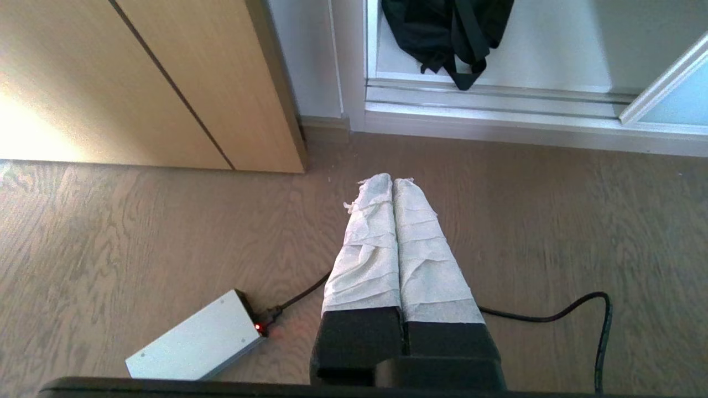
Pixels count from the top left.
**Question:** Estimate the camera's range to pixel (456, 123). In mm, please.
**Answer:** The camera is 777 millimetres from pixel (456, 123).

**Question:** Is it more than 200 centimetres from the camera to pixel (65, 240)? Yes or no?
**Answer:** no

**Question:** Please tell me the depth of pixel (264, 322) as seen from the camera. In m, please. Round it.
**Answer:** Roughly 0.67 metres from the viewpoint.

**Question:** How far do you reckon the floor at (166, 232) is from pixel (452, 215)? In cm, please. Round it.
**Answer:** Approximately 60 centimetres.

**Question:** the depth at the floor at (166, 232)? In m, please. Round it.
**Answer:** I'd estimate 0.75 metres.

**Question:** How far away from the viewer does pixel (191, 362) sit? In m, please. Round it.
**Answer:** Its depth is about 0.60 metres.

